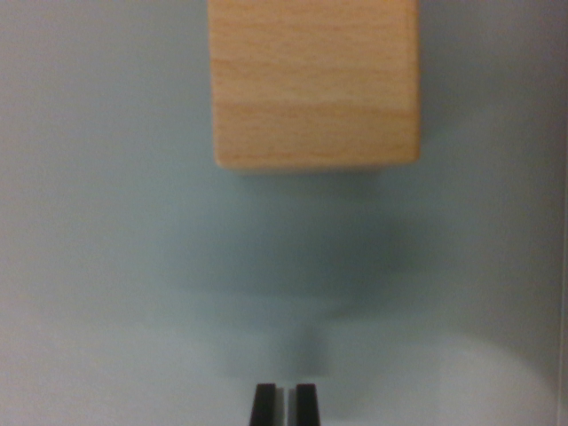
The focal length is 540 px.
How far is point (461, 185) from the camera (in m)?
0.158
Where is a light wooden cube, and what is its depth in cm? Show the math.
Location: (314, 77)
Endpoints: (212, 85), (418, 82)
Apparent size = sqrt((418 - 212)**2 + (85 - 82)**2) = 206 px
Actual size ~ 4.3 cm
Depth = focal length * actual size / apparent size = 540 * 4.3 / 206 = 11.3 cm
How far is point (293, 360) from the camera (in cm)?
16.2
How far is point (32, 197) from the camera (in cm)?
15.7
